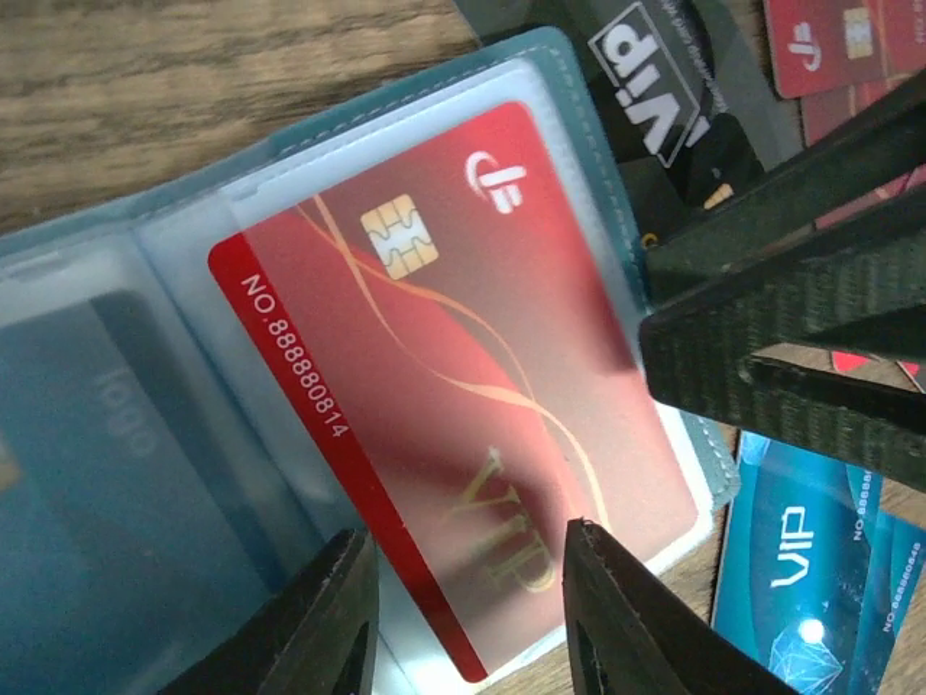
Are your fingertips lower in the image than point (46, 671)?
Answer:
No.
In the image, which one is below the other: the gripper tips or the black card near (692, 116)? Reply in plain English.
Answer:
In the image, the gripper tips are below the black card near (692, 116).
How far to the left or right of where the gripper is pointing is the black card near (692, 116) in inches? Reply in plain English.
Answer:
The lateral move that lines the hand up with the black card near (692, 116) is 1.8 inches to the right.
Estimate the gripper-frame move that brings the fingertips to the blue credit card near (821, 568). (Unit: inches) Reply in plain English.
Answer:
To land the fingertips on the blue credit card near (821, 568), translate the gripper 3.6 inches to the right, 1.7 inches down and 1.5 inches forward.
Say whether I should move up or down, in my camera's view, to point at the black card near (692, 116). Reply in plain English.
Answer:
The gripper, to aim squarely at the black card near (692, 116), must move in the image up.
